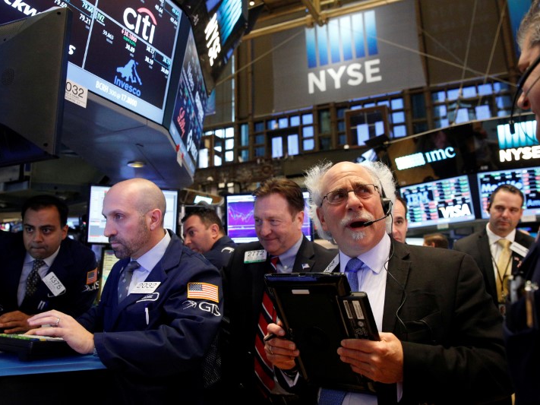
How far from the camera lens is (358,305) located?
3.42 feet

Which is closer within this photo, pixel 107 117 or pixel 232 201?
pixel 107 117

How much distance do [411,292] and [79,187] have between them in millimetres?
3924

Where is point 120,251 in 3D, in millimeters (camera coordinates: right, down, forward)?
(-658, 217, 1857)

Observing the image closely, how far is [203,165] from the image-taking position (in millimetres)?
14952

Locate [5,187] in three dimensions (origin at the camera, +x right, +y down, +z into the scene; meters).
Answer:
(-2.48, -0.14, 3.97)

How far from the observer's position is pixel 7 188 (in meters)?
4.00

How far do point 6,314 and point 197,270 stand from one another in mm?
1036

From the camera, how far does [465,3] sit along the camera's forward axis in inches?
478

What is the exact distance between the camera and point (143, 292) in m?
1.71

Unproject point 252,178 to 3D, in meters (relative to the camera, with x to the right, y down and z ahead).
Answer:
(-0.56, -0.78, 13.46)

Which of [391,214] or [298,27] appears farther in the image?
[298,27]

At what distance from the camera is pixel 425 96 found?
1248cm

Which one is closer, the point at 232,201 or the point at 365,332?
the point at 365,332

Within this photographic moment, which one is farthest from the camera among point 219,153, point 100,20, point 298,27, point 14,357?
point 219,153

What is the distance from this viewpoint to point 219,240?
3.26 meters

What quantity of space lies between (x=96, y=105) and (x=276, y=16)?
814 cm

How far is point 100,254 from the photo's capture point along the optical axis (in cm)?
354

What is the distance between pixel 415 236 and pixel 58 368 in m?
5.32

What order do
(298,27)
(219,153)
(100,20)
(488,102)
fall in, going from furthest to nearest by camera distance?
(219,153) → (488,102) → (298,27) → (100,20)

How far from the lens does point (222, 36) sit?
4.00 m

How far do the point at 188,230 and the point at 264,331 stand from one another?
1.78 meters

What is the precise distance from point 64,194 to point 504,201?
169 inches
